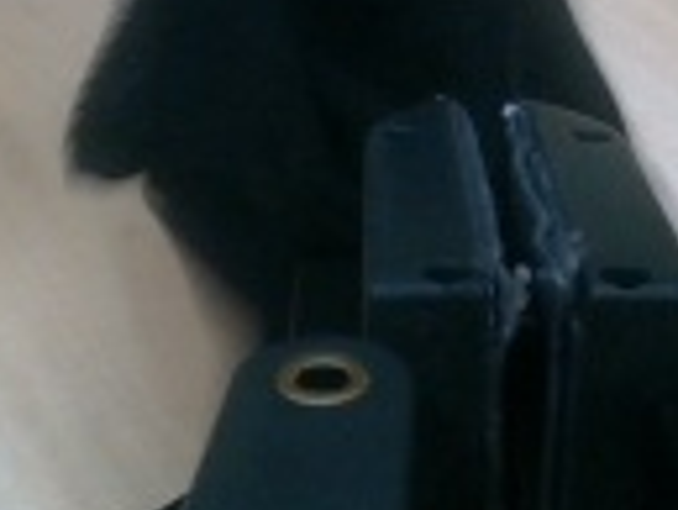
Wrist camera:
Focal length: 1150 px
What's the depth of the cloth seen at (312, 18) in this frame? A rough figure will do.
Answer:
Maybe 138 millimetres.
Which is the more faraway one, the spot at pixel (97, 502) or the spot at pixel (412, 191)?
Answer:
The spot at pixel (97, 502) is further.
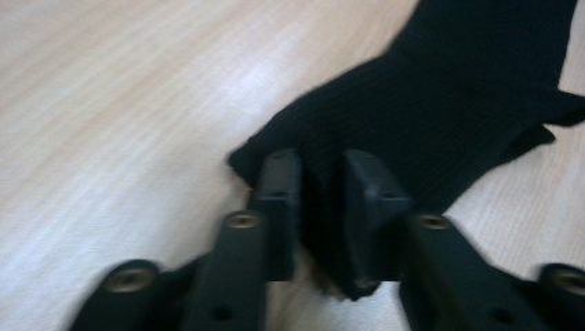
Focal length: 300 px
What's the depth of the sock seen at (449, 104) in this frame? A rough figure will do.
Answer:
Maybe 141 millimetres.
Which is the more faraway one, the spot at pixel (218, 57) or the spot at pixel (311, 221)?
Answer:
The spot at pixel (218, 57) is further.
